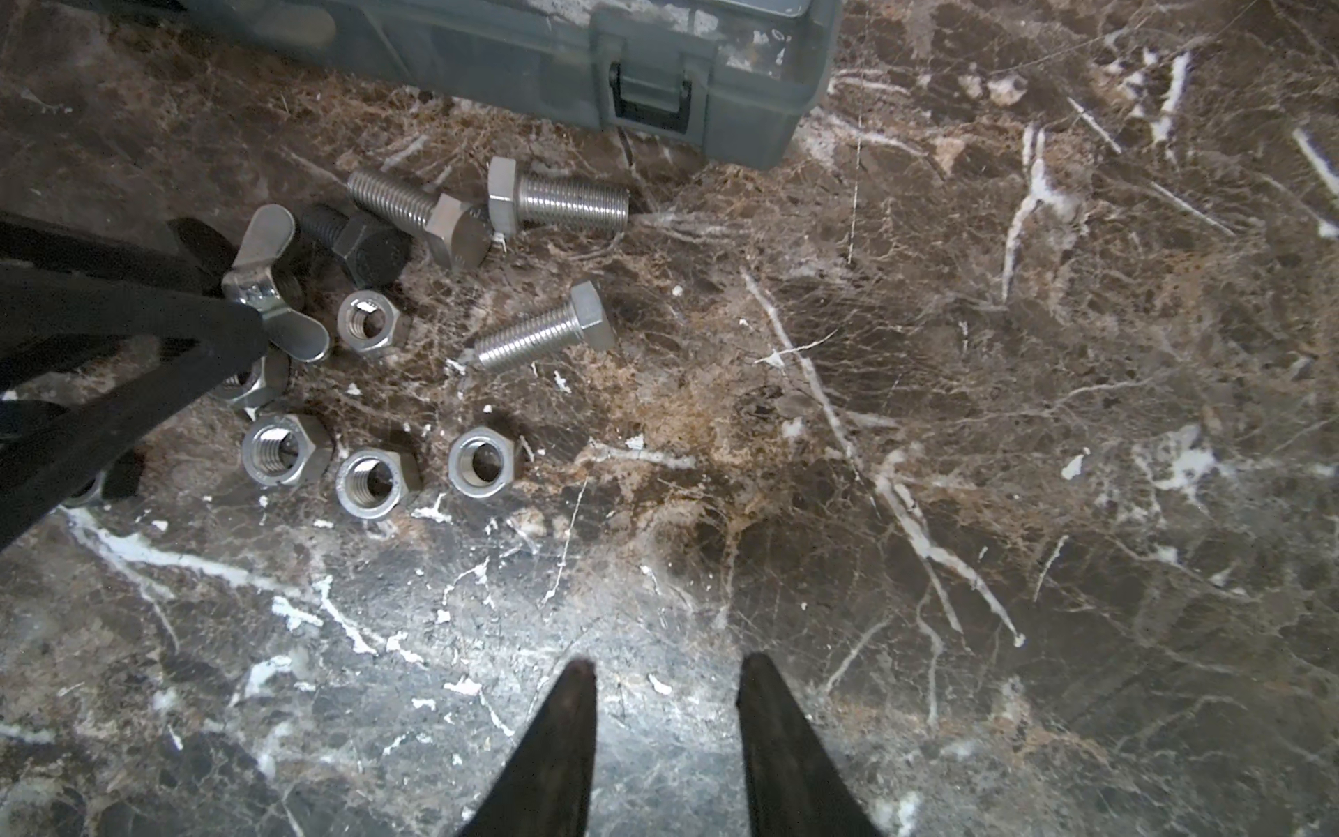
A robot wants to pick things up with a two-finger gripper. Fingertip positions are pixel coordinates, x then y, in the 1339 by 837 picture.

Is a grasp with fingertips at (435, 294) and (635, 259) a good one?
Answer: No

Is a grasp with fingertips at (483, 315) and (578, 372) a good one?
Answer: No

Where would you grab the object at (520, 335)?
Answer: [[529, 292], [563, 386]]

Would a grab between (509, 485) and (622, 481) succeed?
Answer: No

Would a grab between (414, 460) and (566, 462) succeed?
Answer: No

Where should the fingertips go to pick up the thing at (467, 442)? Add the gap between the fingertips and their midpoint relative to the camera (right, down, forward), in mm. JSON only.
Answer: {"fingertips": [[486, 399], [494, 526]], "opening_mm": 45, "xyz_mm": [-67, 16, 179]}

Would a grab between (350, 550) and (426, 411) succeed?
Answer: Yes

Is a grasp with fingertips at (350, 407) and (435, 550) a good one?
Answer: Yes

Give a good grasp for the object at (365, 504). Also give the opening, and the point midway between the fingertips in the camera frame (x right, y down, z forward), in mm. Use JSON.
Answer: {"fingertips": [[383, 417], [394, 550]], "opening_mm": 47, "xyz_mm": [-105, 24, 177]}

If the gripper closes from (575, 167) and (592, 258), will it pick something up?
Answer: No

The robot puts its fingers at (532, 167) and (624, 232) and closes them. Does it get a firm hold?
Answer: No

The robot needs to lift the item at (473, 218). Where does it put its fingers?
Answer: [[467, 166], [547, 279]]

